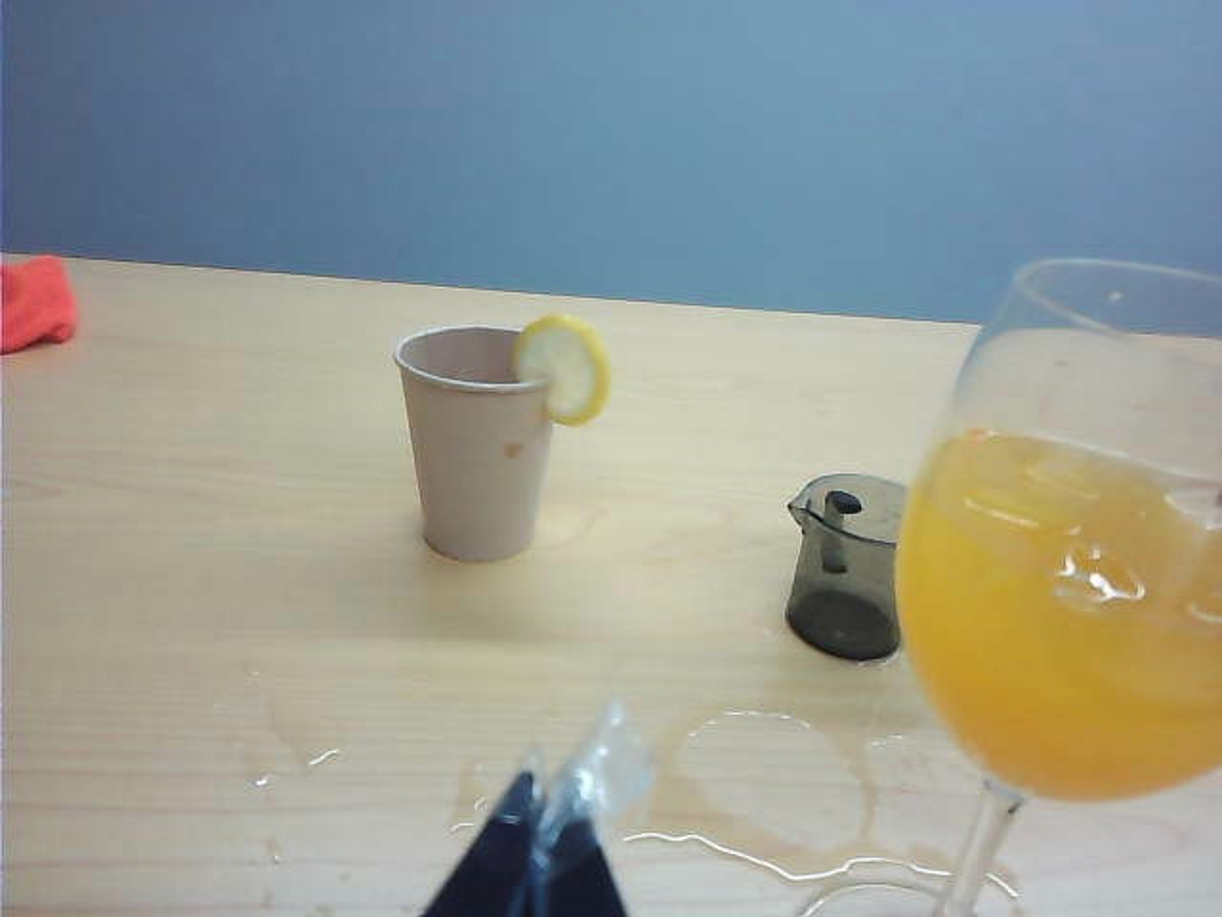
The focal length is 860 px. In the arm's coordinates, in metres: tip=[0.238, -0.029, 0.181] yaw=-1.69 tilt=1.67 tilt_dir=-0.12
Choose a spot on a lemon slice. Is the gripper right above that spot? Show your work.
Lemon slice: at (558, 348)
Going straight down, the gripper lands: below the picture
Gap right in the picture: about -0.020 m
Gap up in the picture: about 0.276 m
Picture right, in the arm's axes = (cos(yaw), sin(yaw)) = (cos(-1.69), sin(-1.69)) = (-0.119, -0.993)
Picture up, in the arm's axes = (-sin(yaw), cos(yaw)) = (0.993, -0.119)
Move = gap right * picture right + gap up * picture up = -0.020 * (-0.119, -0.993) + 0.276 * (0.993, -0.119) = (0.276, -0.013) m
Goal = tip + move = (0.238, -0.029) + (0.276, -0.013) = (0.514, -0.042) m
Distance to move = sqrt(0.276^2 + (-0.013)^2) = 0.276 m
Lined up (within 0.02 m)? 0.276 >= 0.02, so no
